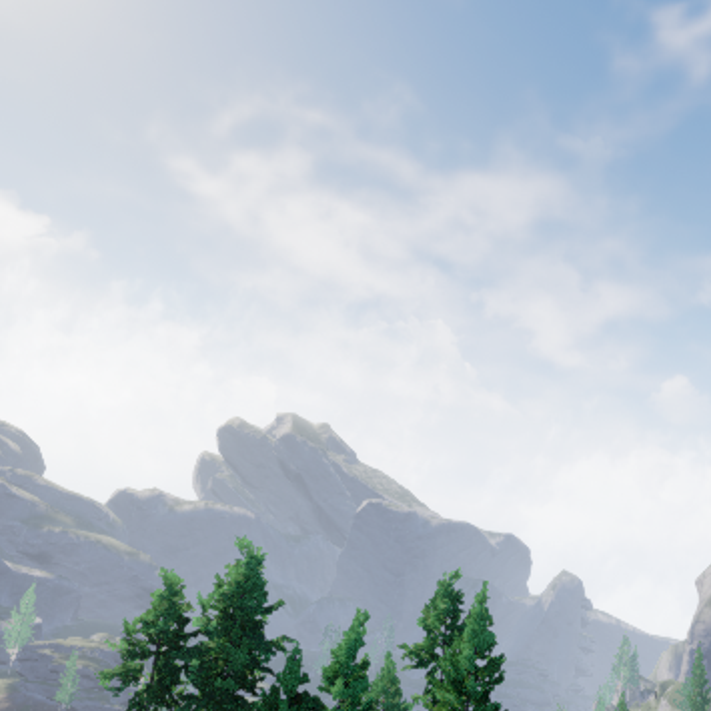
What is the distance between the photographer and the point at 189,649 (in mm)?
30358

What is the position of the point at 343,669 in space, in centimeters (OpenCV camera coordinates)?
(-30, 1338, 2625)

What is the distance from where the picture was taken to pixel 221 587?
32.3 metres

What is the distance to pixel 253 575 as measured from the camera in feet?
103

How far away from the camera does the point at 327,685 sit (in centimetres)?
2696

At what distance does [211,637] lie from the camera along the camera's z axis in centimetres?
2993

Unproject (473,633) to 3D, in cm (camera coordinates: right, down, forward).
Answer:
(603, 1402, 3027)

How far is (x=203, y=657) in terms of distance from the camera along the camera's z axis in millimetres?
30795

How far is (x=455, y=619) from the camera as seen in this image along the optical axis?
34825 millimetres

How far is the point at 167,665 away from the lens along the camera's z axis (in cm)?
3066

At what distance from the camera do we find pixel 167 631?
1245 inches

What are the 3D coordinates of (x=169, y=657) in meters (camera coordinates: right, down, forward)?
(-8.66, 14.90, 31.52)
